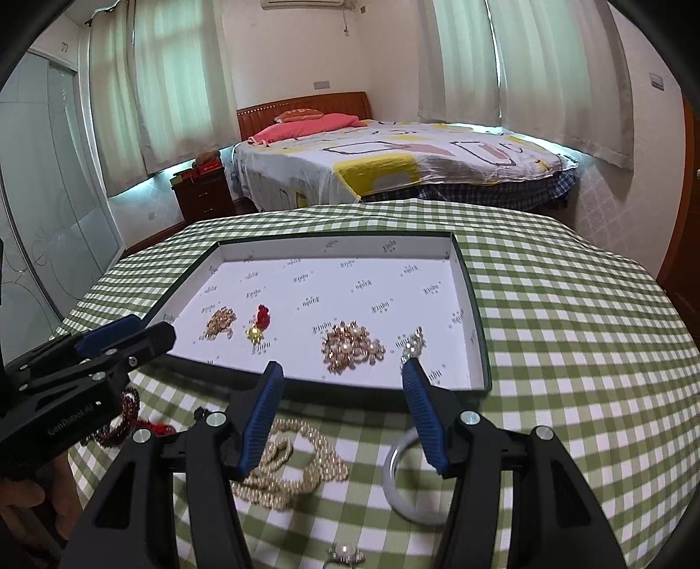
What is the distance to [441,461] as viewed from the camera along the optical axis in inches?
2.49

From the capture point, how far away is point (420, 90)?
1.597 metres

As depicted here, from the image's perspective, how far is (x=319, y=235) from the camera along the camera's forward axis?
334mm

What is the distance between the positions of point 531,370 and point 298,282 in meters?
0.261

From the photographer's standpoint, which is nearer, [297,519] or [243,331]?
[297,519]

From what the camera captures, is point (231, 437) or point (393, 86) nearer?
point (231, 437)

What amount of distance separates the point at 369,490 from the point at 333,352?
0.366ft

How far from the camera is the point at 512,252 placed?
12.14 inches

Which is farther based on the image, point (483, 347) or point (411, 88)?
point (411, 88)

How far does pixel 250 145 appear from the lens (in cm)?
183.1

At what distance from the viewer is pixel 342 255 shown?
34.1 centimetres

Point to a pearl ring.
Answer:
[345, 553]

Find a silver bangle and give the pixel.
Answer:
[400,477]

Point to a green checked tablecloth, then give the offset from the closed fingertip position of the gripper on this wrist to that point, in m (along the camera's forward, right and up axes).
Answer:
[568, 350], offset (0.050, 0.211, -0.010)

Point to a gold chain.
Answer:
[221, 323]

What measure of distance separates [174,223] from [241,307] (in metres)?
2.522

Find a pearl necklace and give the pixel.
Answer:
(293, 468)

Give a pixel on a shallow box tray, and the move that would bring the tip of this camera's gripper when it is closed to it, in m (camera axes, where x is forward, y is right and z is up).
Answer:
[477,324], offset (0.057, 0.103, 0.019)

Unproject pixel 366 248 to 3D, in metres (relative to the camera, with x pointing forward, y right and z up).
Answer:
(0.329, 0.031, 0.065)

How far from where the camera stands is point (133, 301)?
0.344 meters

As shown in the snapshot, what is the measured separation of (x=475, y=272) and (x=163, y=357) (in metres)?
0.342

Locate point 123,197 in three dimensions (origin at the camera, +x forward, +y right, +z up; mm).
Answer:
(1747, -2042, 970)

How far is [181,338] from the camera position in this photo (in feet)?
0.859
